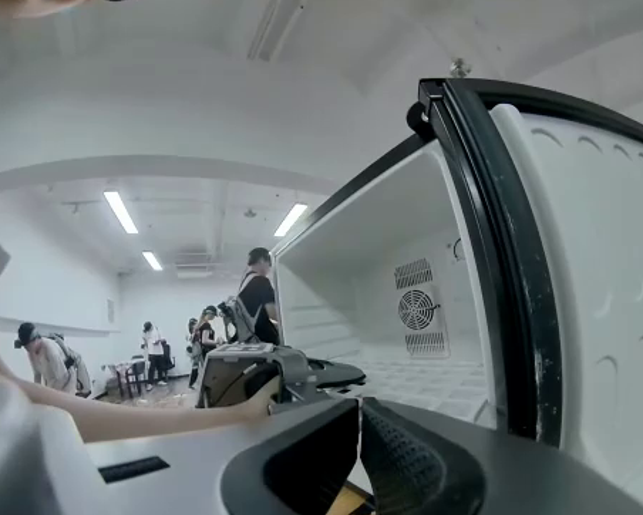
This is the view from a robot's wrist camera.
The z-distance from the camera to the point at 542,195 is 8.4 centimeters.
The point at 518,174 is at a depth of 9.2 centimeters.
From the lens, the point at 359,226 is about 32.3 centimeters away.
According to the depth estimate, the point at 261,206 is 354.3 centimeters from the camera.
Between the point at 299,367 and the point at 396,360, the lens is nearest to the point at 299,367.
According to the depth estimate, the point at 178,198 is 305.5 centimeters from the camera.
